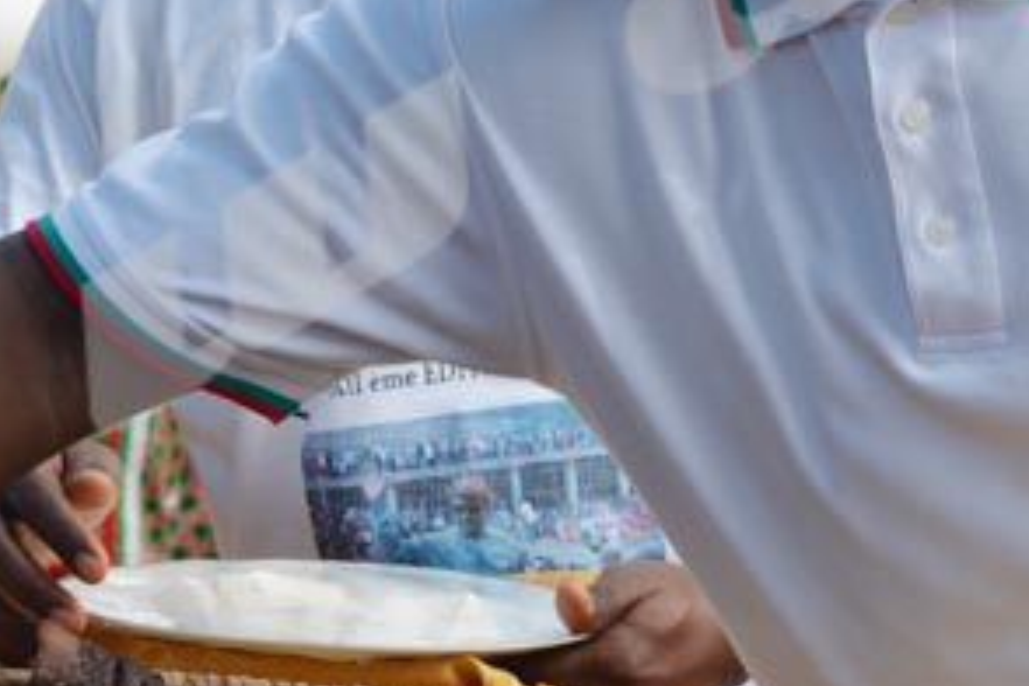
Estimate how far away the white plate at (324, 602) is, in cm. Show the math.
Edges: (75, 596), (564, 618)
Physical size ≈ 31.6 cm
Apparent size = √((564 − 75)² + (618 − 596)²) = 489 px
Focal length ≈ 3490 px
Distance = focal length × physical size ÷ apparent size = 3490 × 31.6 ÷ 489 = 225.5 cm
